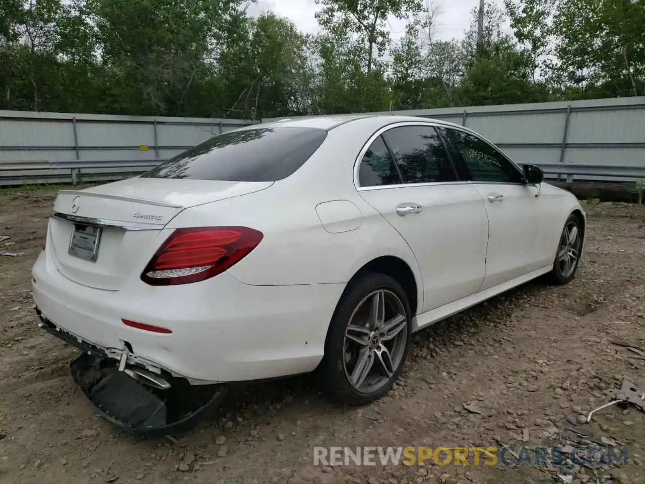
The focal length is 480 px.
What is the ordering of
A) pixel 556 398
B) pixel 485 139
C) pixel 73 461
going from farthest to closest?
pixel 485 139
pixel 556 398
pixel 73 461

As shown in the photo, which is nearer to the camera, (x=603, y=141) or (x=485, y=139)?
(x=485, y=139)

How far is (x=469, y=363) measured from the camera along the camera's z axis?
3197mm

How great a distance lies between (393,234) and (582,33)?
2486 centimetres

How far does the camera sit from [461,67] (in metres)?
29.4

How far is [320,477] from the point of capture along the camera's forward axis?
7.01 feet

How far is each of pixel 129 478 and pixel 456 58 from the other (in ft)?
103

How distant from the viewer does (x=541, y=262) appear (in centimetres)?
418

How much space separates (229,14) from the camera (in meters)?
21.4

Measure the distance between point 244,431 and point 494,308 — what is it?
2606mm

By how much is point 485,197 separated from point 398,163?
0.85m

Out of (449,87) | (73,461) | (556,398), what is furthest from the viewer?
(449,87)

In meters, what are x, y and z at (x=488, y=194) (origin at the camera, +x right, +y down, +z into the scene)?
(1.21, -0.34, 3.49)

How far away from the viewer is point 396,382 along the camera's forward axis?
9.61 ft

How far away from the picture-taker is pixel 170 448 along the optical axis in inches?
91.9

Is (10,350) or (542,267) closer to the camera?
(10,350)

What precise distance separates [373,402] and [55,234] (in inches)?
77.8

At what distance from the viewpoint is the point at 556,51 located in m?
24.4

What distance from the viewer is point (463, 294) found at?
328 cm

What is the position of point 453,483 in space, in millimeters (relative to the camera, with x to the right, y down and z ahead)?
(570, 1052, 2084)

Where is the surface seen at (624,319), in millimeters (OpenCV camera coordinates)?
(2442, 625, 3861)

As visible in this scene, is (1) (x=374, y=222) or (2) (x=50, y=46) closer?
(1) (x=374, y=222)

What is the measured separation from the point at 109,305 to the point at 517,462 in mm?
1994
